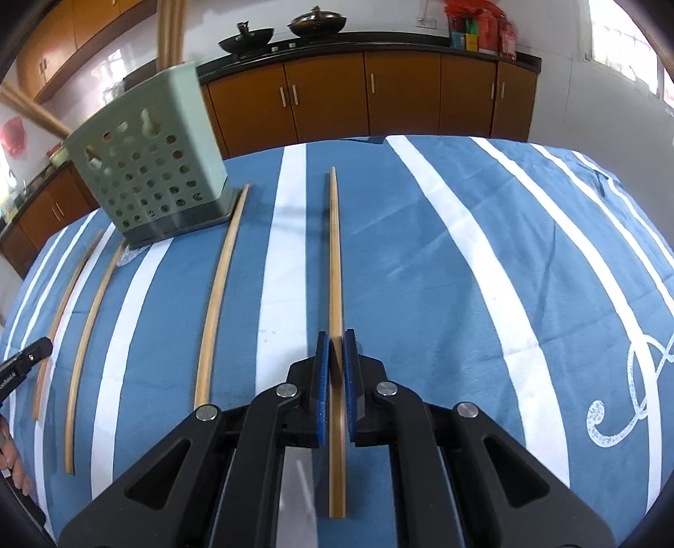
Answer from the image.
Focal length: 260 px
Could you work out the distance between pixel 266,239 and pixel 500,355? Answer in centimeters. Roughly is fine. Just the number.
17
Can you tell how far pixel 388,53 is from the camera? Answer in centimeters. Roughly is fine. Just the number.
87
Estimate the distance from the camera to pixel 498,280. Answer in centimeters. Roughly is fine. Just the number.
14
Is it pixel 266,239 or pixel 484,172 that's closer to the camera?
pixel 266,239
What's the depth to pixel 335,192? Answer in centimeters. Roughly is fine. Just the number.
21
